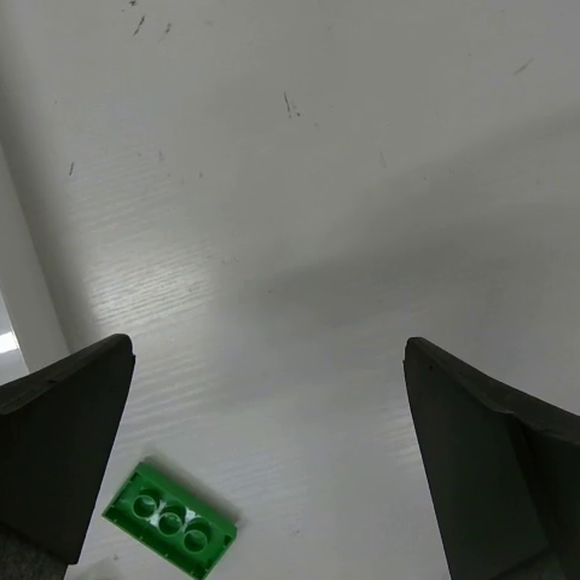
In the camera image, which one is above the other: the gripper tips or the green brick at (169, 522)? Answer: In the camera image, the gripper tips are above the green brick at (169, 522).
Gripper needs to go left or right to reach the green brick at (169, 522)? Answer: Left, no doubt.
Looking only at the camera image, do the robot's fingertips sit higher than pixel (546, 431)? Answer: Yes.
